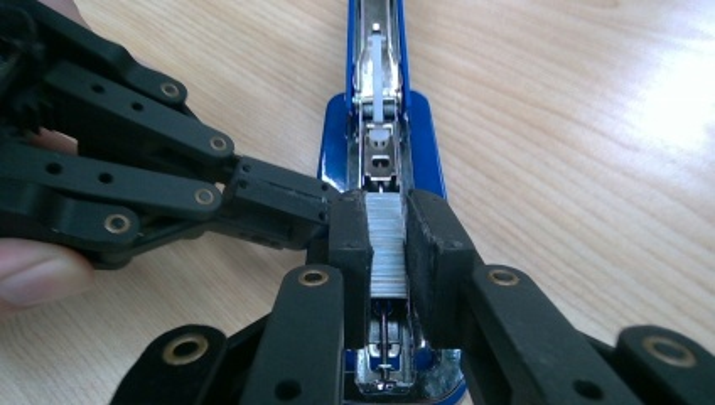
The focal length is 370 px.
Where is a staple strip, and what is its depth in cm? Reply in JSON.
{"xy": [387, 248], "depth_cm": 9.8}
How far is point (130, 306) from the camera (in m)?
0.144
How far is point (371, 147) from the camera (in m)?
0.118
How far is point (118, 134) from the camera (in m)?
0.103
